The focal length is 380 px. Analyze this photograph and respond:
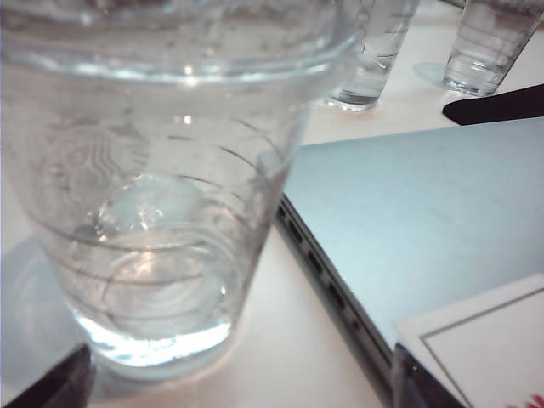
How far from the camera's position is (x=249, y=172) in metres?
0.26

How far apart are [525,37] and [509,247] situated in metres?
0.30

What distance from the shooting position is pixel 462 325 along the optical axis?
162 millimetres

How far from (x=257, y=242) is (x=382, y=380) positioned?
90 mm

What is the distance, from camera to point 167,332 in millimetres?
158

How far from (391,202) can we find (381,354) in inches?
3.71

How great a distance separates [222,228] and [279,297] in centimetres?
5.3

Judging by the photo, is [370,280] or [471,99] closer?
[370,280]

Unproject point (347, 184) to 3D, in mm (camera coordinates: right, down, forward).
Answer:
(40, -13, 229)

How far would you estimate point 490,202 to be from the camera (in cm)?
23.6

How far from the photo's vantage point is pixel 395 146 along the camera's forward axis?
0.27m

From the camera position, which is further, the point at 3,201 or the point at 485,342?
the point at 3,201

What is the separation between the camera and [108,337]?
6.07 inches

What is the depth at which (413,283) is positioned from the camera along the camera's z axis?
17.6 cm

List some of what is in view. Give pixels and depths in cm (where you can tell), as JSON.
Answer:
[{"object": "laptop", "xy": [408, 221], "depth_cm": 21.0}, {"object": "coffee cup", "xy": [162, 195]}]

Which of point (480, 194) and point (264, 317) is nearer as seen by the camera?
point (264, 317)

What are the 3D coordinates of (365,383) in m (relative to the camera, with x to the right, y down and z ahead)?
(0.035, 0.072, 0.156)

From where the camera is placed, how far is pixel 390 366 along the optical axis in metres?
0.09
